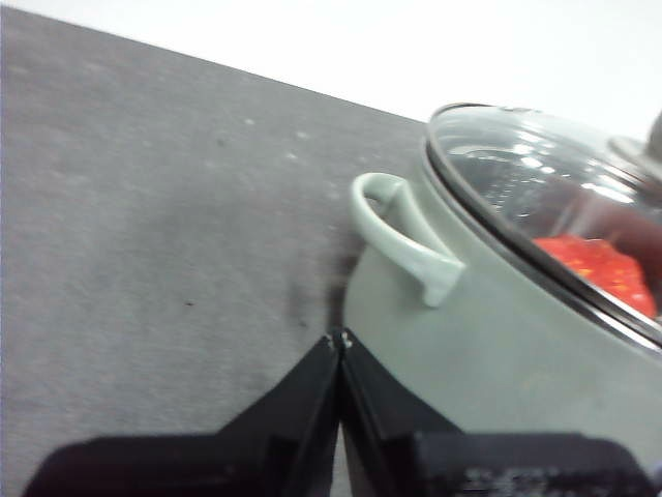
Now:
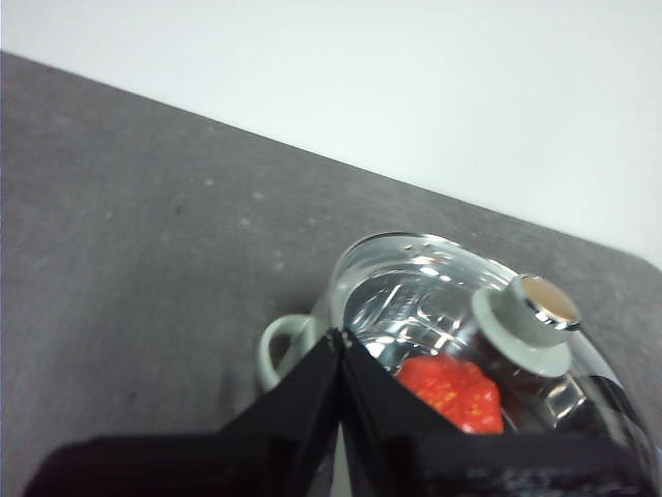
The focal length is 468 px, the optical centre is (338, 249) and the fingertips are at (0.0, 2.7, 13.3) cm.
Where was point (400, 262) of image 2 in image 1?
[493, 148]
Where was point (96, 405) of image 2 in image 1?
[148, 312]
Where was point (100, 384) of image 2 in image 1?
[151, 291]
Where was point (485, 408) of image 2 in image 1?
[631, 284]
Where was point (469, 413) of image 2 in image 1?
[613, 288]
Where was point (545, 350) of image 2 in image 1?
out of view
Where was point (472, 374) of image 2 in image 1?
[605, 250]
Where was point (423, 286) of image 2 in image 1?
[520, 179]
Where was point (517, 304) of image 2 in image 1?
out of view
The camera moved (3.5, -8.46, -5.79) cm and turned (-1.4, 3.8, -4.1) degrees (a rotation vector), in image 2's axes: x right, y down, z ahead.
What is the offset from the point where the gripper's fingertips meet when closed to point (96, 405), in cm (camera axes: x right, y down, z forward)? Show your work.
In image 1: (148, 312)
Lens distortion: small
With the camera's turn undone = (148, 312) rotated by (1.4, -3.8, 4.1) degrees = (108, 287)
Parallax in y = 287 - 405 = -118 px
Pixels from centre = 287 - 249 = 38 px
Depth = (focal length × move down - pixels from centre × move ahead) / parallax = (468 × (-8.46) - 38 × (-5.79)) / (-118) = (-3959.28 - (-220.02)) / (-118) = -3739.26 / (-118) = 31.7 cm
Right of the camera = (x - centre x) × depth / focal length = (96 - 338) × 31.7 / 468 = -16.4 cm
Down from the camera = (y - centre y) × depth / focal length = (405 - 249) × 31.7 / 468 = 10.6 cm
Offset = (right, down, depth) - fingertips = (-16.4, 10.6, 31.7) - (0.0, 2.7, 13.3) = (-16.4, 7.9, 18.4) cm
Is that point where the fingertips would close? no
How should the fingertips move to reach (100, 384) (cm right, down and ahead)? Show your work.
In image 1: (151, 291)
Lens distortion: small
With the camera's turn undone = (151, 291) rotated by (1.4, -3.8, 4.1) degrees = (112, 266)
Parallax in y = 266 - 384 = -118 px
Pixels from centre = 266 - 249 = 17 px
Depth = (focal length × move down - pixels from centre × move ahead) / parallax = (468 × (-8.46) - 17 × (-5.79)) / (-118) = (-3959.28 - (-98.43)) / (-118) = -3860.85 / (-118) = 32.7 cm
Right of the camera = (x - centre x) × depth / focal length = (100 - 338) × 32.7 / 468 = -16.6 cm
Down from the camera = (y - centre y) × depth / focal length = (384 - 249) × 32.7 / 468 = 9.4 cm
Offset = (right, down, depth) - fingertips = (-16.6, 9.4, 32.7) - (0.0, 2.7, 13.3) = (-16.6, 6.7, 19.4) cm
Is that point where the fingertips would close? no
